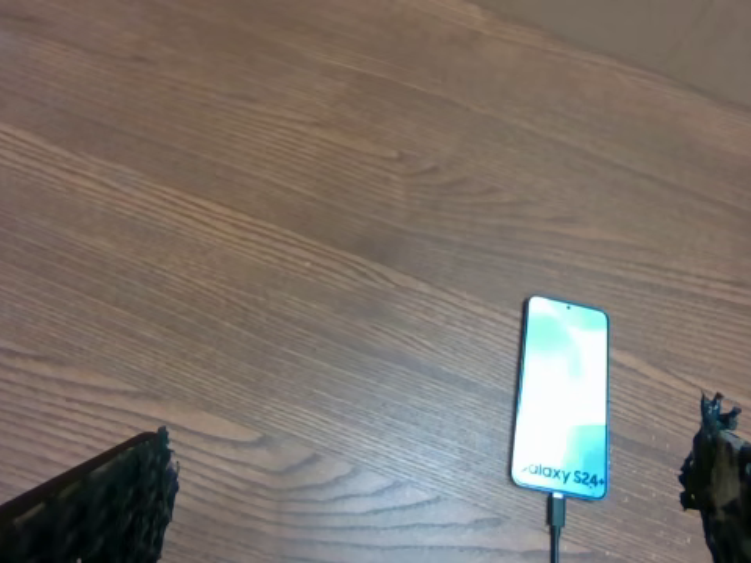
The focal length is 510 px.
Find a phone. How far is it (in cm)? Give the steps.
Pixel: (560, 427)
Endpoints: (559, 491), (561, 300)
Size in pixels = sqrt((561 - 559)^2 + (491 - 300)^2) = 191 px
Actual size: about 15.6 cm
Distance from the camera = focal length * actual size / size in pixels = 510 * 15.6 / 191 = 41.7 cm
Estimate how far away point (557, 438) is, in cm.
39.8
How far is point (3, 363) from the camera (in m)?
0.355
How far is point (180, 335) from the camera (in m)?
0.384
